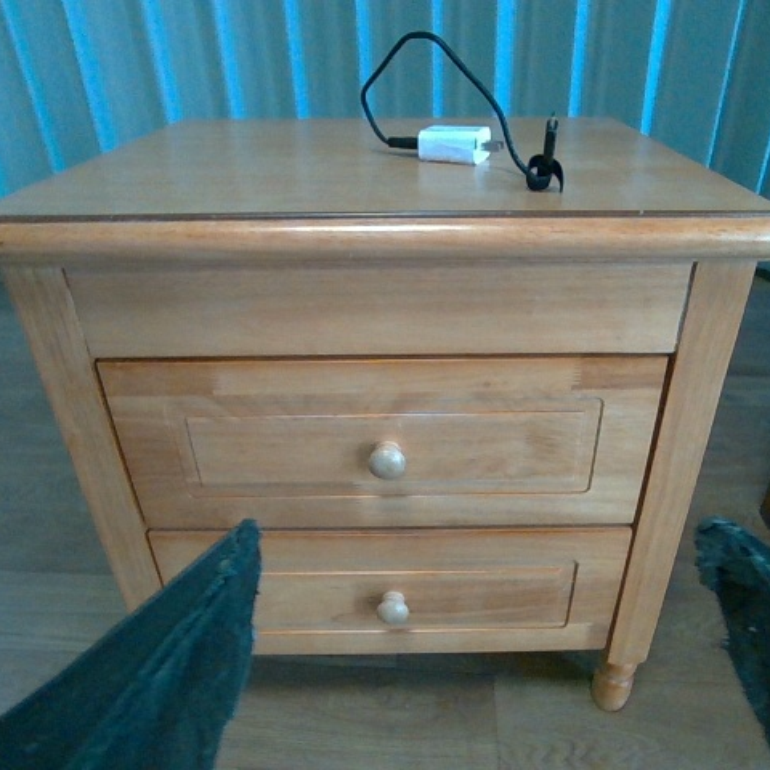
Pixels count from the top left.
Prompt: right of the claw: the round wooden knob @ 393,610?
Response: No

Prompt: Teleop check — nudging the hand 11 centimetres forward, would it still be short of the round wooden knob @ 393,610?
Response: Yes

